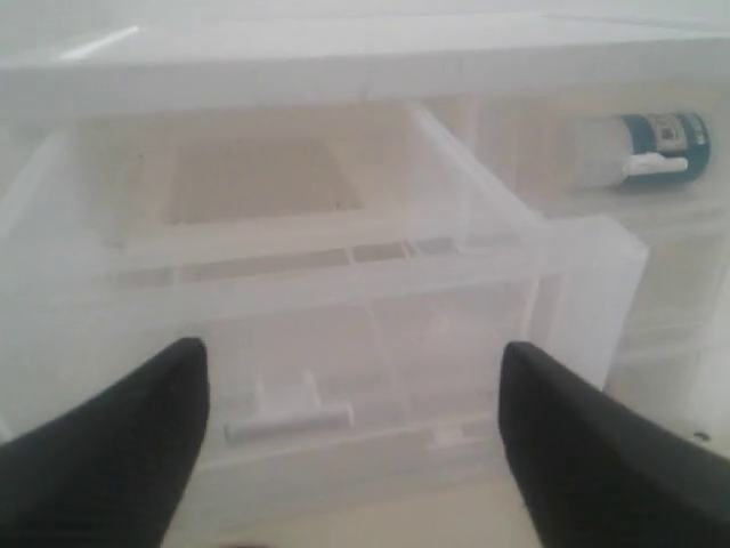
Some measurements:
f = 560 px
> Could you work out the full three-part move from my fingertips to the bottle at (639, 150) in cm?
You'd move 13.5 cm to the right, 1.9 cm up and 17.8 cm forward.
